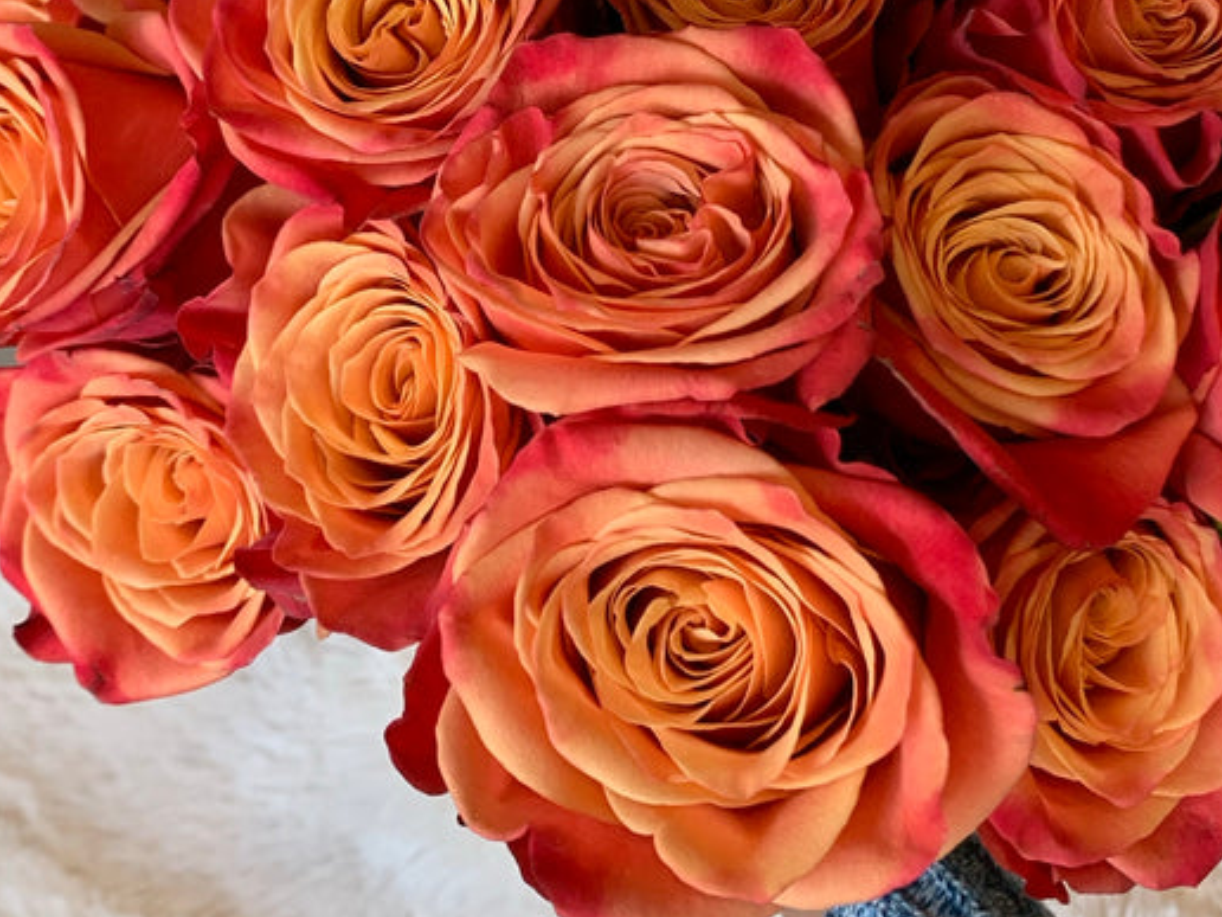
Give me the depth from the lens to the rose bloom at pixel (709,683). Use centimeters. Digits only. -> 33.3
